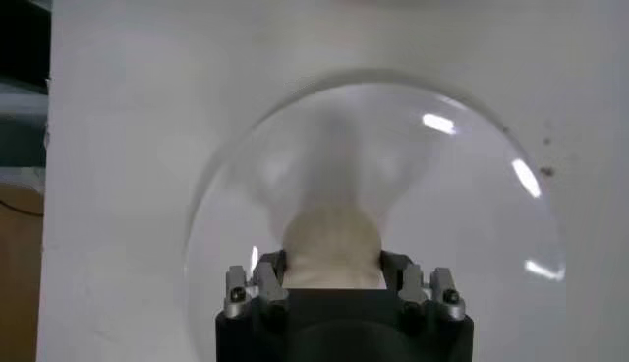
depth of the spot at pixel x=150, y=220
Answer in centimeters. A rough figure will do.
27 cm
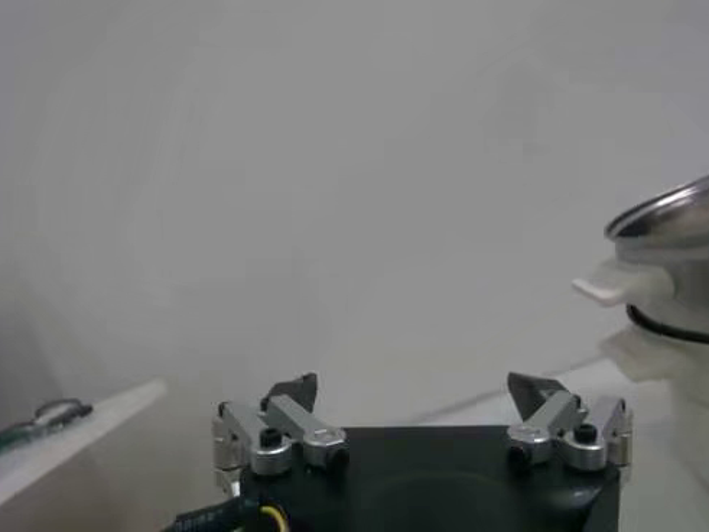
depth of the spot at pixel x=165, y=243
Answer in centimeters. A rough figure will do.
71 cm
